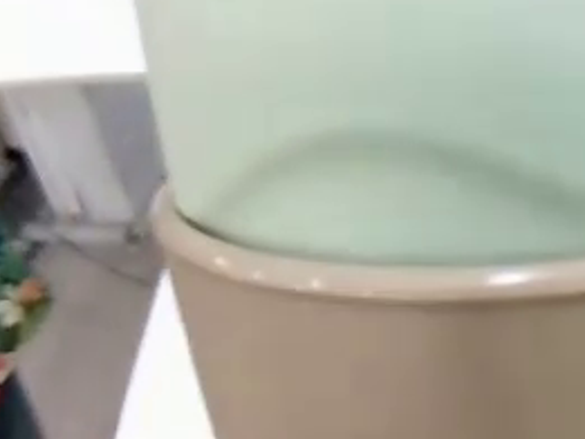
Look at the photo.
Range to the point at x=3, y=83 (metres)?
~1.155 meters
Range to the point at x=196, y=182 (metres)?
~0.079 meters
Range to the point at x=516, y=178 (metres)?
~0.063 meters
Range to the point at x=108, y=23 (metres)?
~1.217 meters
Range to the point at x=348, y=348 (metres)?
~0.067 meters
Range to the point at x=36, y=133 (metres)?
~2.205 meters
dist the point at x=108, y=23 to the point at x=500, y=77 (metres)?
~1.231 meters
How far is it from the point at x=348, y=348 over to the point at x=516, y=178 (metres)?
~0.020 meters
